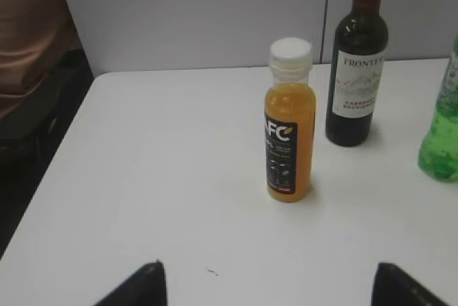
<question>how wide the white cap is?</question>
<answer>3.7 cm.</answer>
